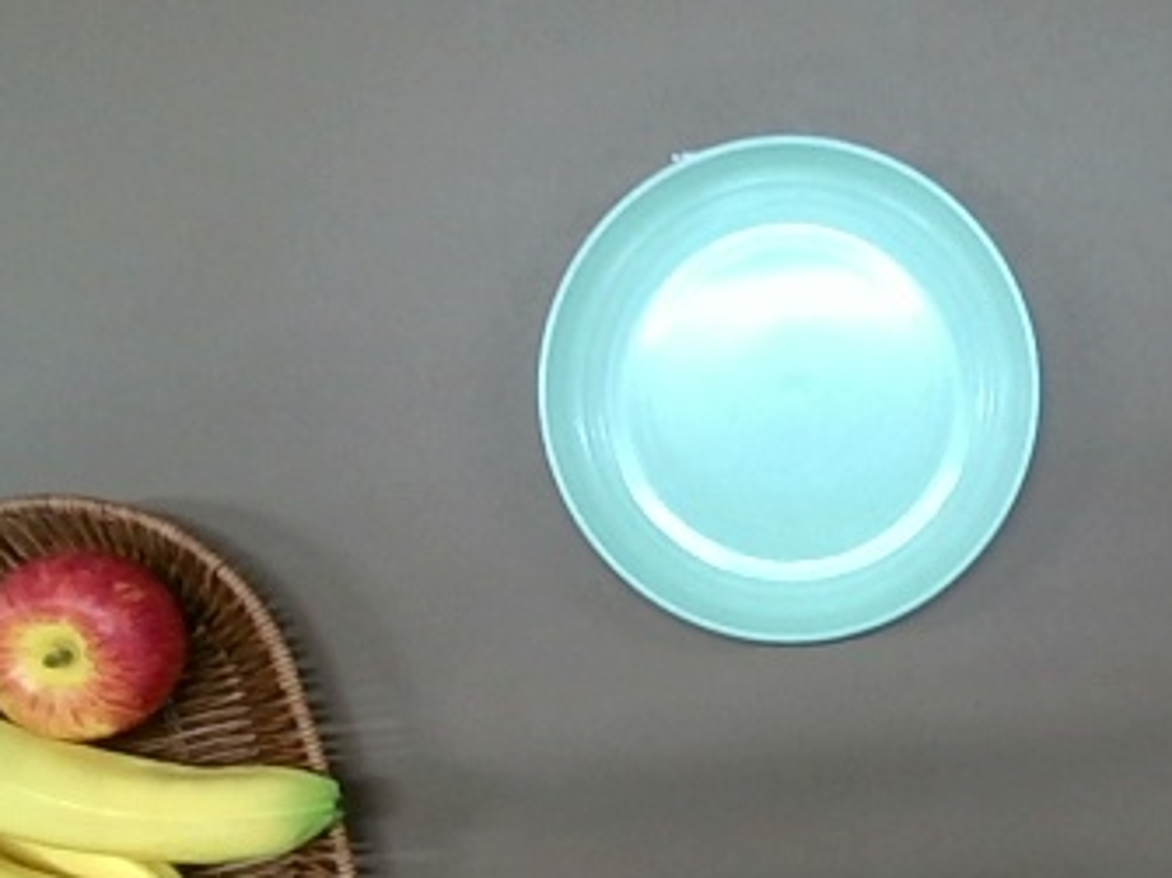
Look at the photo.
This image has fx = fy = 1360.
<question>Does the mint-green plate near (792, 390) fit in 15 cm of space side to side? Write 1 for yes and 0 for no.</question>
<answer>0</answer>
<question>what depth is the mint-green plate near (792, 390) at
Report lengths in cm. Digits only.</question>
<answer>55.1</answer>
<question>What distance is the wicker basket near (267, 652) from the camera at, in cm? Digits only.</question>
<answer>55.5</answer>
